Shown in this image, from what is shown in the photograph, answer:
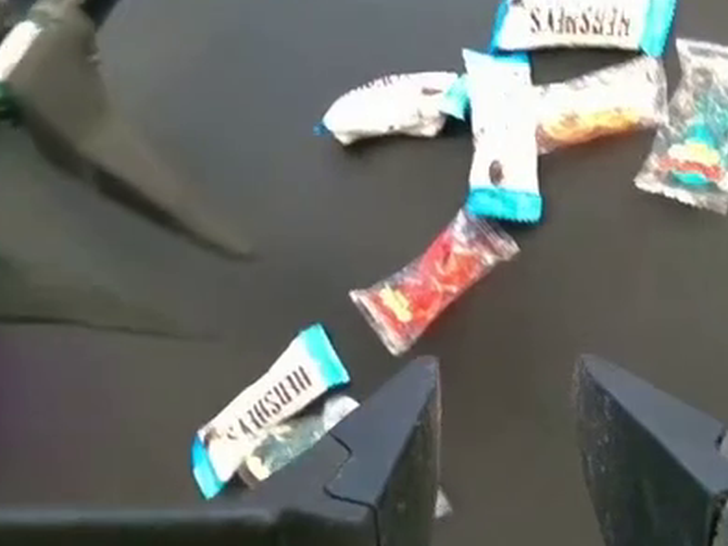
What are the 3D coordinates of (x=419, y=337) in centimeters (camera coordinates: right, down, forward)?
(2.7, 3.1, 28.5)

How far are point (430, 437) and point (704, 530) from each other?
1.50 inches

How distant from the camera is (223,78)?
1.357 ft

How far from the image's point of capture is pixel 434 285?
0.28m

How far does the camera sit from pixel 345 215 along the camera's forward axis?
32.9 cm

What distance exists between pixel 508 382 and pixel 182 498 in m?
0.18

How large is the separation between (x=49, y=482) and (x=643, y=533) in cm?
38.8

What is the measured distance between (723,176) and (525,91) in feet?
0.33

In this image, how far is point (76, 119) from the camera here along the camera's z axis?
0.571 feet

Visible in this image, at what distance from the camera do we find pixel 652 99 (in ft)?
0.84

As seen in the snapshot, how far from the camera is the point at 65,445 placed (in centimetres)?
38.2

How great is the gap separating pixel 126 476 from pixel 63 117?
240 mm

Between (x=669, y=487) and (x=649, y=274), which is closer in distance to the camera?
(x=669, y=487)

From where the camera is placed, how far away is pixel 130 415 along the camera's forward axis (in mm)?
363

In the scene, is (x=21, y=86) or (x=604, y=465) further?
(x=21, y=86)

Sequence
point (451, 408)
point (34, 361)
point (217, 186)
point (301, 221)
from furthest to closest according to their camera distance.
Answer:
1. point (34, 361)
2. point (217, 186)
3. point (301, 221)
4. point (451, 408)

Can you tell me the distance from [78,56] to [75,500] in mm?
281

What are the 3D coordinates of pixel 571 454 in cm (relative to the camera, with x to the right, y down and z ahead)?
(8.5, 7.4, 23.4)

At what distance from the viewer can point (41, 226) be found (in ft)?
1.51

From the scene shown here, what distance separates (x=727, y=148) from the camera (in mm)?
228

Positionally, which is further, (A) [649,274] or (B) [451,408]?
(B) [451,408]

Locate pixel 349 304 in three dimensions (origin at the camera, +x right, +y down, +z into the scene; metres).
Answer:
(-0.006, 0.016, 0.310)

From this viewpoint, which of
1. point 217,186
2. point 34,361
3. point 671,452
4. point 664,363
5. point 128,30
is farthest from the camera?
point 128,30
